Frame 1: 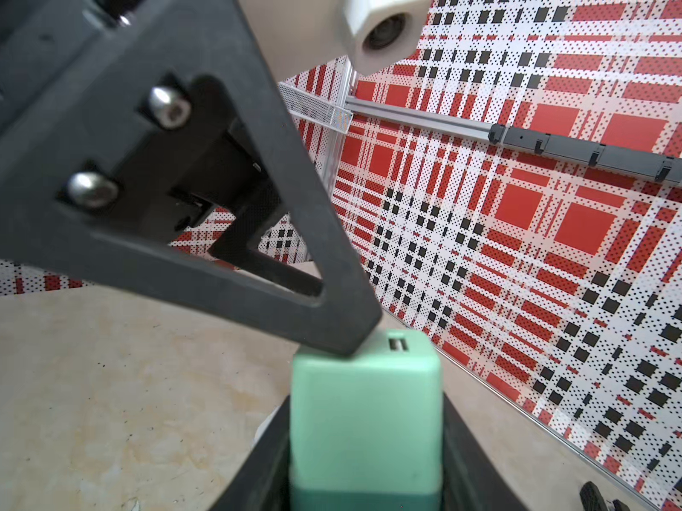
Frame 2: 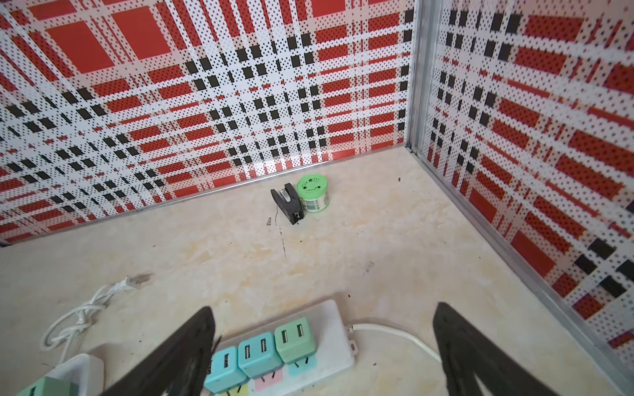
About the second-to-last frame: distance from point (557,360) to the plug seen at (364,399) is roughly 25 inches
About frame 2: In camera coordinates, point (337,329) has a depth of 11 inches.
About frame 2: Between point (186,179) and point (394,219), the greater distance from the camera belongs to point (186,179).
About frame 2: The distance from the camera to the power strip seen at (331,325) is 11 inches.
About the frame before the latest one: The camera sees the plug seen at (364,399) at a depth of 3 inches.
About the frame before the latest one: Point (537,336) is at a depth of 22 inches.
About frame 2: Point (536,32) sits 11 inches from the camera.
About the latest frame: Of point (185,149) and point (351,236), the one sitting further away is point (185,149).
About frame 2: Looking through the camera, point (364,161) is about 23 inches away.
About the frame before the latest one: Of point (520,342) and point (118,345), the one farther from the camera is point (520,342).
